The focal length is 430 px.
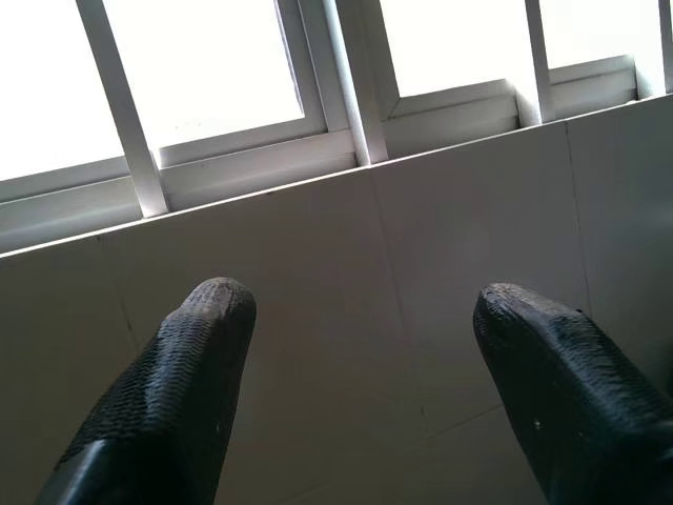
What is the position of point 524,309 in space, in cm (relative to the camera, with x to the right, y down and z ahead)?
(3.6, 1.1, 8.2)

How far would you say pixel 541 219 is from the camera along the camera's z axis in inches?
14.43

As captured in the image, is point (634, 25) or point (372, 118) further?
point (634, 25)

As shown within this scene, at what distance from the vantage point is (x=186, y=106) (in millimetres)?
364

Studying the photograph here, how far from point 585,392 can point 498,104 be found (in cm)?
43.0

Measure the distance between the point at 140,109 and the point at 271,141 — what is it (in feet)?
0.351

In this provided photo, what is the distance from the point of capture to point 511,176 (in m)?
0.352

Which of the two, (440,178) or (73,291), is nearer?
(73,291)

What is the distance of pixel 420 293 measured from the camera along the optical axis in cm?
33.8

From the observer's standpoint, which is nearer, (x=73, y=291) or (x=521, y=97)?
(x=73, y=291)

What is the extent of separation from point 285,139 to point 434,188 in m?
0.141

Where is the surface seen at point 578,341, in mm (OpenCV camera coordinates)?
(39, 14, 69)

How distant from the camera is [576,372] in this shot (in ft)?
0.213

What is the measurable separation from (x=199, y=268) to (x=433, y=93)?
27.9 cm

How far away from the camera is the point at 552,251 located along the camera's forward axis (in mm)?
375

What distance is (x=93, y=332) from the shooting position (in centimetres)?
26.9

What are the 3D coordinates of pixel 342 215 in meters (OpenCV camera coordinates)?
(0.003, -0.027, 0.311)

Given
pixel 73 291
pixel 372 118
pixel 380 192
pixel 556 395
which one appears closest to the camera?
pixel 556 395

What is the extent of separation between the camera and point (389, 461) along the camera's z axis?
1.144 ft

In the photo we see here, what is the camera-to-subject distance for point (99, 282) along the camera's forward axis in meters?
0.268

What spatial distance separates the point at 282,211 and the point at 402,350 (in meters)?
0.145

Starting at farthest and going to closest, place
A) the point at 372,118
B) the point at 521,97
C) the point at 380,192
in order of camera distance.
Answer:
the point at 521,97
the point at 372,118
the point at 380,192

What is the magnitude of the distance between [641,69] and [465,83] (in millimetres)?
218
